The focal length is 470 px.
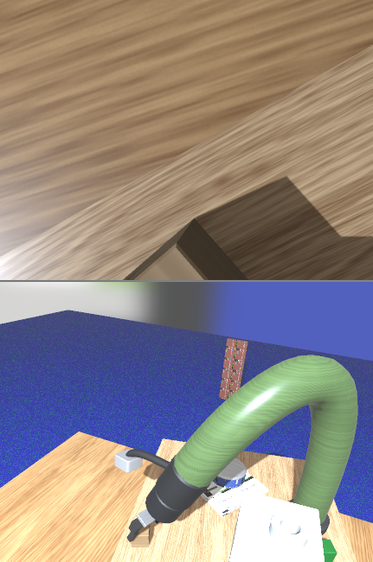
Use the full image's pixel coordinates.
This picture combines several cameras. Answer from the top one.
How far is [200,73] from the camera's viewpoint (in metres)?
0.141

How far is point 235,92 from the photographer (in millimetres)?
140

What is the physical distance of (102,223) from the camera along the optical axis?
0.144m

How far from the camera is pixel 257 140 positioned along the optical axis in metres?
0.137

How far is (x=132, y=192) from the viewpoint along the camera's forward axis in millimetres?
143

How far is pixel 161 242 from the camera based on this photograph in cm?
14.2

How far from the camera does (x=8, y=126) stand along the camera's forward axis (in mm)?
151

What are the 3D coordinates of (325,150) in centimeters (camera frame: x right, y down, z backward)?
(3.9, 0.3, -13.4)

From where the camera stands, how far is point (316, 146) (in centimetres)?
13.4

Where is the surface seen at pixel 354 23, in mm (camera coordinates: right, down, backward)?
(47, -32, -135)

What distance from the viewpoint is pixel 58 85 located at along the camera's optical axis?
14.8 centimetres

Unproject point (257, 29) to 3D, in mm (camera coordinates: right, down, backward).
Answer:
(21, -32, -139)
